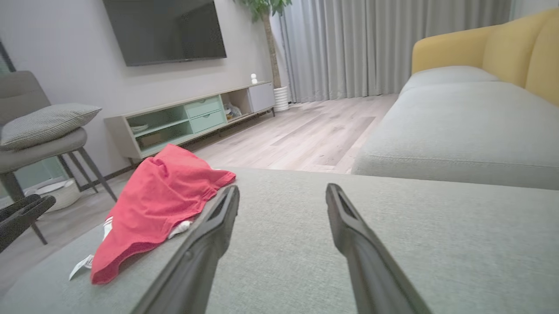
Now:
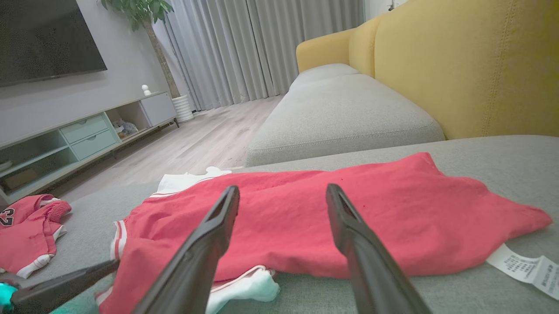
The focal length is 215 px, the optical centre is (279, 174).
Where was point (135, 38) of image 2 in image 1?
[253, 29]
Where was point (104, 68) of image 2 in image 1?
[224, 55]
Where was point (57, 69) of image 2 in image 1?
[190, 54]
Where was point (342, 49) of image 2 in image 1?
[475, 49]
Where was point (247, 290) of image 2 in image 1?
out of view
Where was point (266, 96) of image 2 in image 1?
[366, 94]
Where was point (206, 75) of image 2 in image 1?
[308, 69]
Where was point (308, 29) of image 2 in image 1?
[433, 24]
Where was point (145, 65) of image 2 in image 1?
[257, 56]
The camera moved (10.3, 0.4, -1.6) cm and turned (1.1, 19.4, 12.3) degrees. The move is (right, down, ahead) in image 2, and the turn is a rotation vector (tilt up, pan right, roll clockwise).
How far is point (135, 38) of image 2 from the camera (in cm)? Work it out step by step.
Match in image 1: (253, 29)
Lens distortion: small
With the camera's turn undone = (253, 29) rotated by (-1.1, -19.4, -12.3) degrees = (139, 34)
Parallax in x = 139 - 135 = 4 px, too small to triangulate
Depth by eye ≈ 275.4 cm
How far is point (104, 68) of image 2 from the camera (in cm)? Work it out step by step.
Match in image 1: (224, 55)
Lens distortion: too large to triangulate
Depth by eye ≈ 225.3 cm
